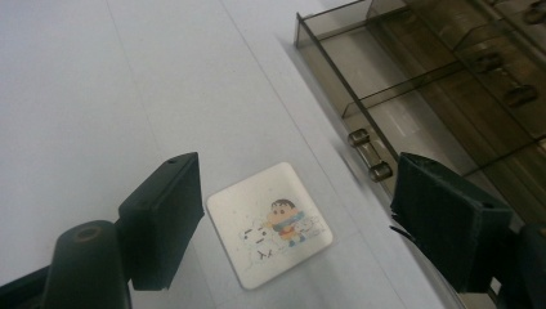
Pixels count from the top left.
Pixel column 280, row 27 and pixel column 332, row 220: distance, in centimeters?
Straight line: 16.4 cm.
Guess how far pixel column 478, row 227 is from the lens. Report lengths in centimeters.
It's 6.5 cm away.
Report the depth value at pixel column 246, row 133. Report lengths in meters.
0.191 m, roughly.
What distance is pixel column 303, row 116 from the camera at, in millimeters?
Depth: 199 mm.
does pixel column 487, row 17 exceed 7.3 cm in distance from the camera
yes
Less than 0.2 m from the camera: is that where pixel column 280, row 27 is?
no
